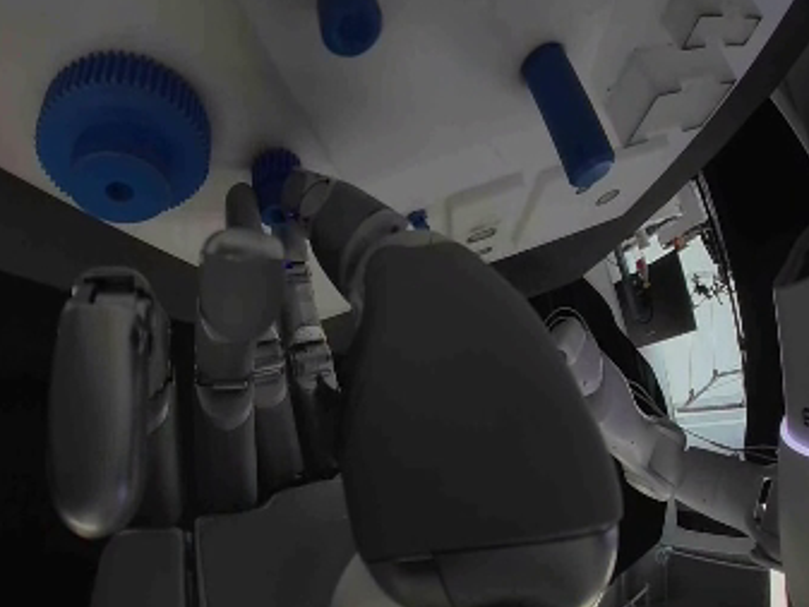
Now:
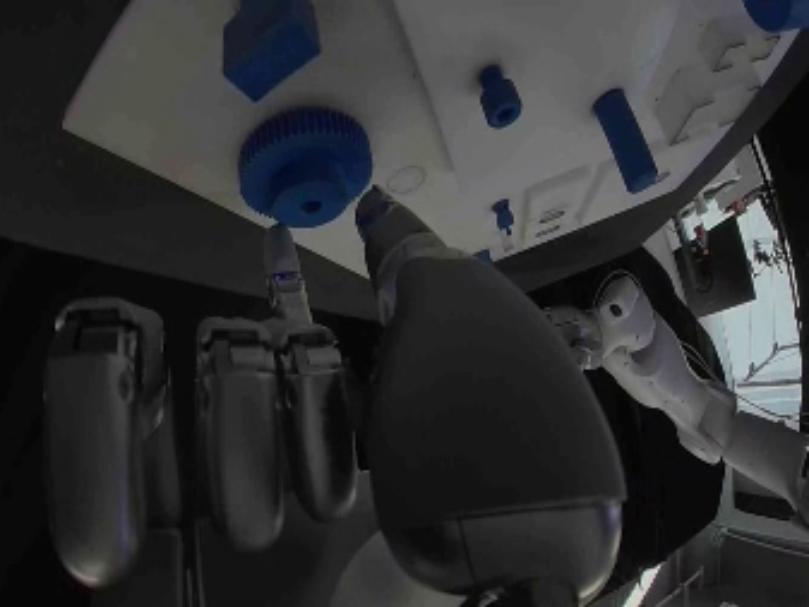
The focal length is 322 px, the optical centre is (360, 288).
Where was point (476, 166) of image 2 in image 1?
[358, 149]
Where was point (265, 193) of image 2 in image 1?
[67, 170]
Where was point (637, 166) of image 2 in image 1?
[585, 146]
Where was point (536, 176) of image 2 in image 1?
[456, 180]
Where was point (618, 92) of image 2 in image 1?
[555, 47]
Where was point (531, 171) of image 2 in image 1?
[449, 172]
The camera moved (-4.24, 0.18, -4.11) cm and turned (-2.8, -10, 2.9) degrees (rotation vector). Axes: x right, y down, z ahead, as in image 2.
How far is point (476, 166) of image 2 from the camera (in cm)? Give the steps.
Same point in image 1: (358, 149)
Lens distortion: too large to triangulate
Depth by eye ≈ 15.5 cm
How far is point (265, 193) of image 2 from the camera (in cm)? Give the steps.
Same point in image 1: (67, 170)
Lens distortion: too large to triangulate
Depth by eye ≈ 13.3 cm
